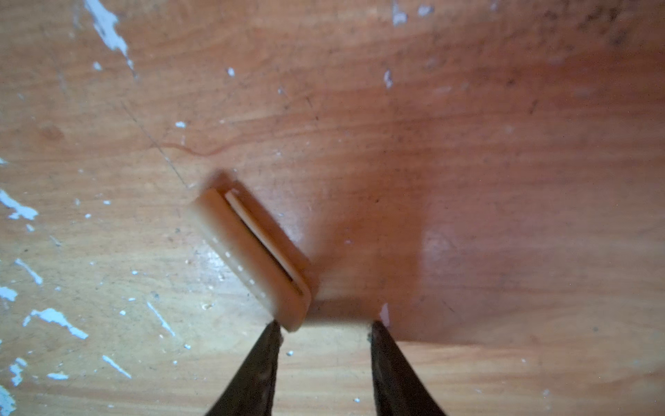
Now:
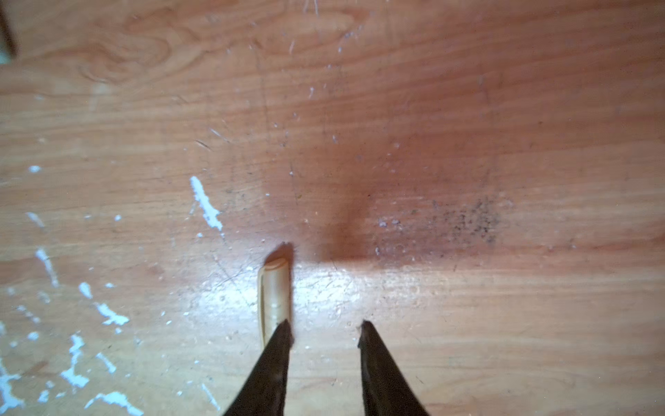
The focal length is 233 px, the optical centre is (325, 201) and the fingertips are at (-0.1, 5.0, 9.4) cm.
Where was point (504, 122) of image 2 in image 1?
out of view
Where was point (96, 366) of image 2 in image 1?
[19, 276]
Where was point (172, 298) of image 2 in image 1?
[84, 178]
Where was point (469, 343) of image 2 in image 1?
[540, 250]
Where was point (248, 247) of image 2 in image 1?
[173, 84]
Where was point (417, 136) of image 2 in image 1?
out of view
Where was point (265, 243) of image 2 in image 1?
[198, 73]
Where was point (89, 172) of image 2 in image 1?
out of view
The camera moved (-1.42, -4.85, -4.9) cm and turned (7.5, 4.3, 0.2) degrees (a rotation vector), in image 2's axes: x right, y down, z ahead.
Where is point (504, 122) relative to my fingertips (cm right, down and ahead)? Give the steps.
Same point in image 1: out of view, so can't triangulate
Depth by eye ~ 10.6 cm
Right of the camera ~ 8.2 cm
Down from the camera ~ -3.4 cm
Offset = (right, down, depth) - fingertips = (8.2, -3.4, 10.6) - (-0.1, 5.0, 9.4) = (8.3, -8.4, 1.2) cm
Between the fingers? no
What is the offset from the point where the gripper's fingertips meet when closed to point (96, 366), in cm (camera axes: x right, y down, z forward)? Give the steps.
Same point in image 1: (19, 276)
Lens distortion: small
With the camera's turn undone = (19, 276) rotated by (-7.5, -4.3, -0.2) degrees = (-54, 324)
Parallax in x = -54 - 96 = -150 px
Pixels from centre = -54 - 325 = -379 px
Depth = (focal length * move right - pixels from centre * move ahead) / parallax = (233 * (-1.42) - (-379) * (-4.9)) / (-150) = (-330.86 - 1857.1) / (-150) = -2187.96 / (-150) = 14.6 cm
Right of the camera ~ -14.4 cm
Down from the camera ~ 9.8 cm
Offset = (right, down, depth) - fingertips = (-14.4, 9.8, 14.6) - (-0.1, 5.0, 9.4) = (-14.3, 4.8, 5.2) cm
Between the fingers? no
